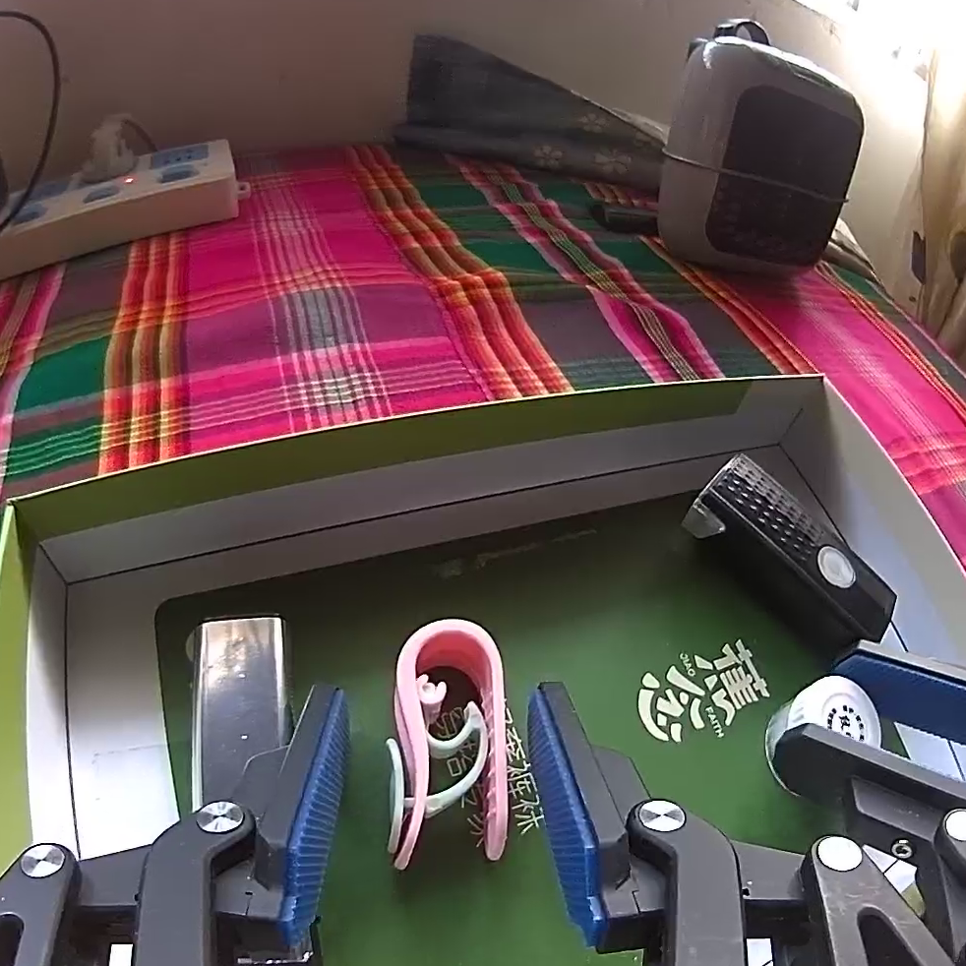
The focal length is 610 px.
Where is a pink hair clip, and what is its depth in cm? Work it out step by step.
Pixel: (453, 641)
Opposite edges: (387, 744), (506, 743)
Apparent span = √((506 - 387)² + (744 - 743)²) = 119 px
True span ≈ 2.3 cm
Depth = focal length · true span / apparent span = 610 · 2.3 / 119 = 11.8 cm
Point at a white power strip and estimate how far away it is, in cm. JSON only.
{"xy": [175, 189], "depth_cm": 24.0}
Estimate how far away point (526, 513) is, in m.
0.16
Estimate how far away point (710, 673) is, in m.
0.14
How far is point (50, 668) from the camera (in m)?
0.12
